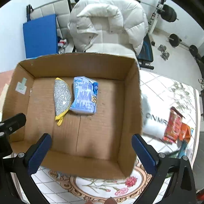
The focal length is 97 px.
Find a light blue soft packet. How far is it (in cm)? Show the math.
Pixel: (84, 95)
Opposite edges: (73, 94), (97, 97)
Size in the image = √((97 - 73)² + (97 - 94)²) = 24 px
Physical size ≈ 6.4 cm
Distance = focal length · physical size / size in the image = 97 · 6.4 / 24 = 25.9 cm
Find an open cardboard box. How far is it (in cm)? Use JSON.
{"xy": [76, 166], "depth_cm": 18.5}
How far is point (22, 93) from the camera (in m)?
0.262
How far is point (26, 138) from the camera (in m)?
0.273
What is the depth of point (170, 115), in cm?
23.4
